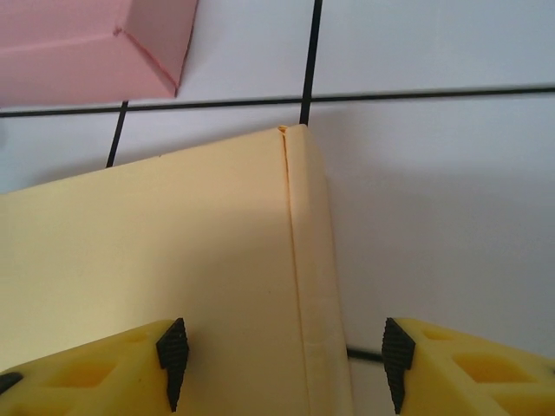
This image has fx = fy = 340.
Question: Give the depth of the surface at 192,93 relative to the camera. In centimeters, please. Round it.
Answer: 17 centimeters

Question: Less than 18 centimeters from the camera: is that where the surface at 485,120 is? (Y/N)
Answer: Y

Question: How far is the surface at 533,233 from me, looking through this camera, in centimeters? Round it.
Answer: 11 centimeters

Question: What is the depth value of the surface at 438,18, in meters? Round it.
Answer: 0.14 meters

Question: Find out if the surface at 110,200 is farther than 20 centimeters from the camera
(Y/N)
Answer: N

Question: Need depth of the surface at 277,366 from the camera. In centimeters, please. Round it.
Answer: 9 centimeters

